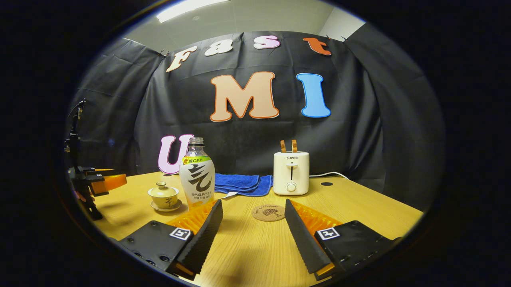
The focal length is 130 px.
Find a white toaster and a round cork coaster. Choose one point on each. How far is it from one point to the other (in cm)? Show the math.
White toaster: pixel (291, 172), depth ≈ 39.3 cm
Round cork coaster: pixel (268, 212), depth ≈ 28.4 cm
Gap across the image ≈ 12.5 cm
Depth gap = 39.3 − 28.4 = 10.9 cm
Total distance = √(gap across the image² + depth gap²) = √(12.5² + 10.9²) = 16.6 cm
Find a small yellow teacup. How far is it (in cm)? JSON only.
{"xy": [163, 196], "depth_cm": 21.7}
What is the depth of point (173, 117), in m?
0.706
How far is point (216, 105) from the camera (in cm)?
67.5
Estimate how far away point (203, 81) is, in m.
0.675
